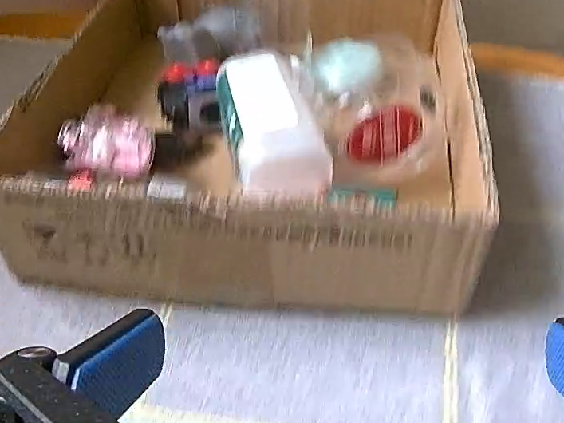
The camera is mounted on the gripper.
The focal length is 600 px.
[request] Which horizontal direction in the frame leads the red label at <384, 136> to the cardboard box at <211, 244>?
[reply] left
[request] If the robot picked up the red label and carried it over to the cardboard box at <211, 244>, would it move up or down in the image?
[reply] down
[request] Is the width of the red label over 1 inch? Write 1 for yes and 0 for no.
[reply] 1
